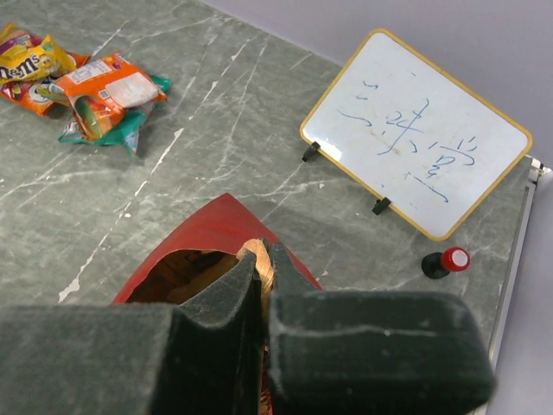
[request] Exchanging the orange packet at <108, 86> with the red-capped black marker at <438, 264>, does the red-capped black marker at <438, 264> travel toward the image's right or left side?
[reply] left
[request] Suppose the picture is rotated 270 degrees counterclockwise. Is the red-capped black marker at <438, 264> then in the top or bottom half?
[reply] bottom
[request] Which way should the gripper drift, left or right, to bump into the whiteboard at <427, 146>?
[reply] right
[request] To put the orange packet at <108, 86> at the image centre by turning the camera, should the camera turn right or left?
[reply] left
